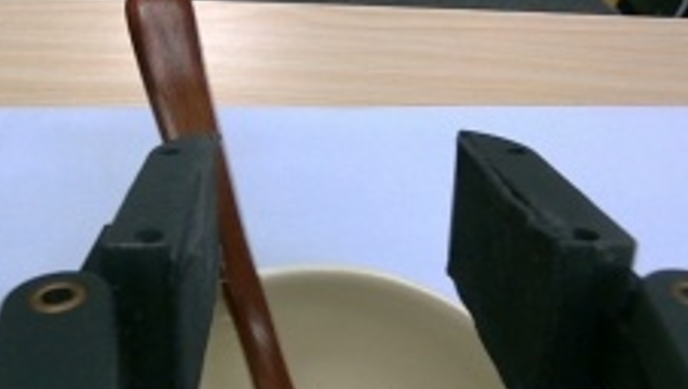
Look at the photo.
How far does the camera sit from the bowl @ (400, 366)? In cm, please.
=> 18.4 centimetres
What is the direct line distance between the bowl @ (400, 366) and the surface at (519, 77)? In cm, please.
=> 22.9 centimetres
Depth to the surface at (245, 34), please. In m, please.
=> 0.342 metres
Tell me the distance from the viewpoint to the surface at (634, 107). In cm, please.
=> 34.1 centimetres
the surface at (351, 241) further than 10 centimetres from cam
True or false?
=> True
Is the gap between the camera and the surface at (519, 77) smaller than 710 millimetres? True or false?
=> True
